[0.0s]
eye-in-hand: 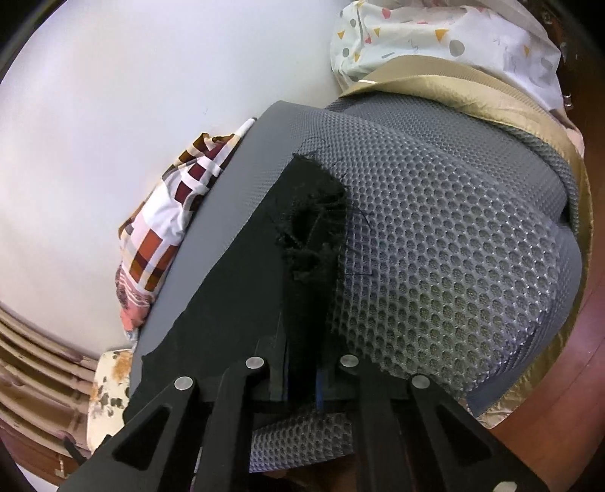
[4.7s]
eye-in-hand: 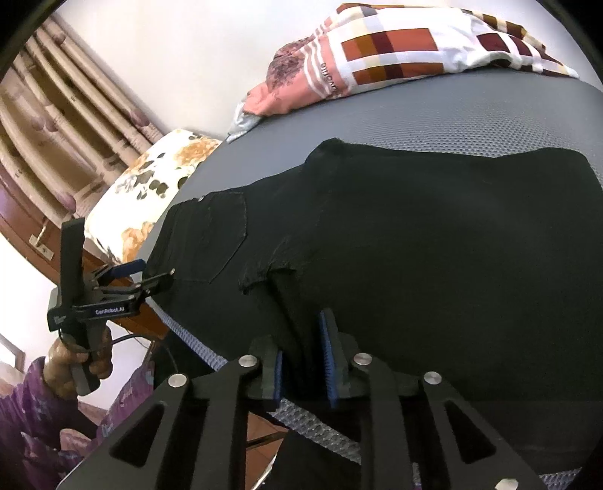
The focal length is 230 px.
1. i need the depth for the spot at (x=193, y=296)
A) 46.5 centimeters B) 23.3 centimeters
B) 23.3 centimeters
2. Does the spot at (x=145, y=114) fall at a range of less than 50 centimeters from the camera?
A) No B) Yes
A) No
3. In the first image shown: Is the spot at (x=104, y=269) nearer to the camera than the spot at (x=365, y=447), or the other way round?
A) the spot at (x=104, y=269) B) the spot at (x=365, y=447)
B) the spot at (x=365, y=447)
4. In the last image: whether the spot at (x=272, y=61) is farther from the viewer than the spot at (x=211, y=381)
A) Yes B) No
A) Yes
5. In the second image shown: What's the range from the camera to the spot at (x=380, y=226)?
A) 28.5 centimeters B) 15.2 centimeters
B) 15.2 centimeters
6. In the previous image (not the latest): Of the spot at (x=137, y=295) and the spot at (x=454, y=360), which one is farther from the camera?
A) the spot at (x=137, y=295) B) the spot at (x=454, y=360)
A) the spot at (x=137, y=295)
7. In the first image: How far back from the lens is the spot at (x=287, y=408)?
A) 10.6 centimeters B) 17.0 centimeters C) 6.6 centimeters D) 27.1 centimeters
C) 6.6 centimeters
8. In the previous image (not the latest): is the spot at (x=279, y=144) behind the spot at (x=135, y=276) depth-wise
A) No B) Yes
A) No
